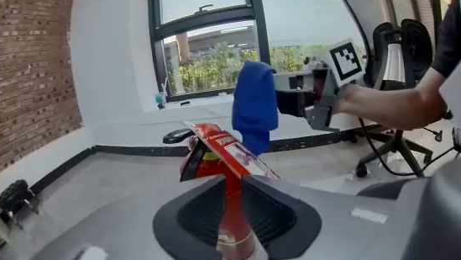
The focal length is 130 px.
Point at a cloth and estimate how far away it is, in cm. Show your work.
Pixel: (255, 107)
Edge pixels: (232, 108), (277, 108)
Size in pixels = 277 − 232 = 45 px
Real size ≈ 7.5 cm
Distance from the camera = focal length × real size / size in pixels = 130 × 7.5 / 45 = 21.7 cm
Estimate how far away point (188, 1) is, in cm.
87.1
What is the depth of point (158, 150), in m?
0.929
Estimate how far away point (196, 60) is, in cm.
106.6
